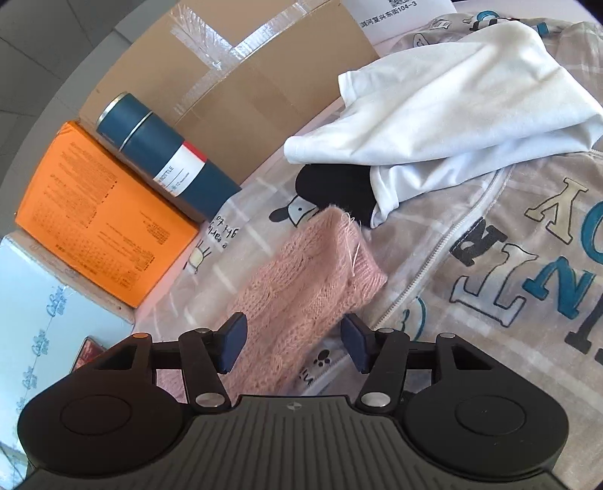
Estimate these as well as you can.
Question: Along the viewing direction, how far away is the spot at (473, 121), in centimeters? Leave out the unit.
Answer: 13.7

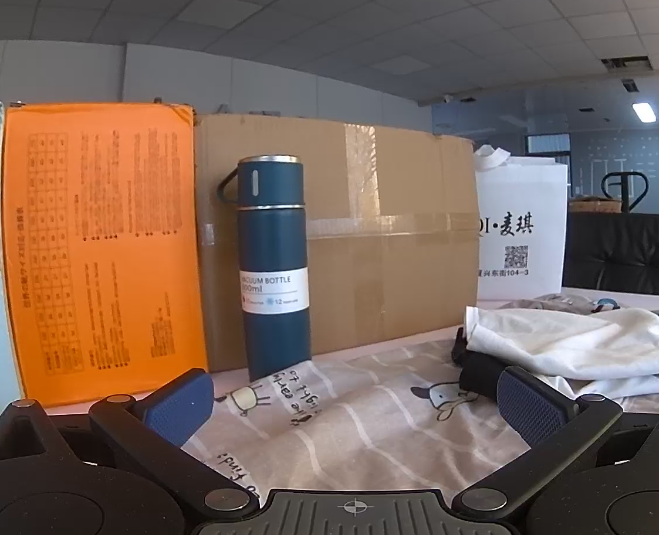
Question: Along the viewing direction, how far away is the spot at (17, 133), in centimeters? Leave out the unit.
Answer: 31.0

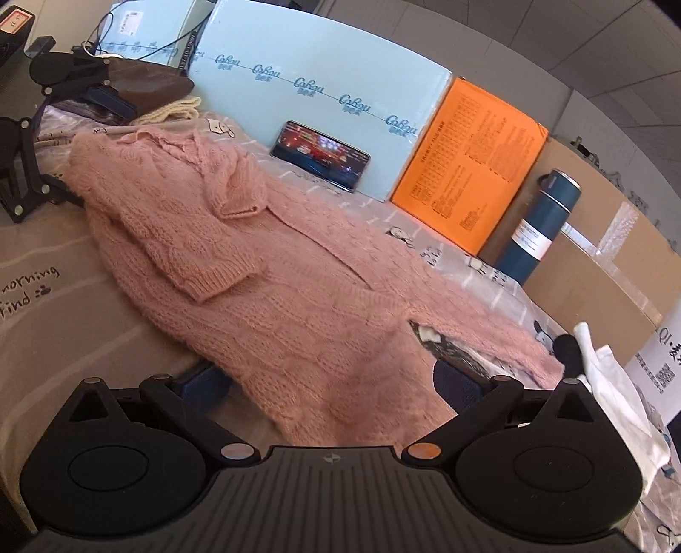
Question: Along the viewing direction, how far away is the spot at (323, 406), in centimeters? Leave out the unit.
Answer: 15.9

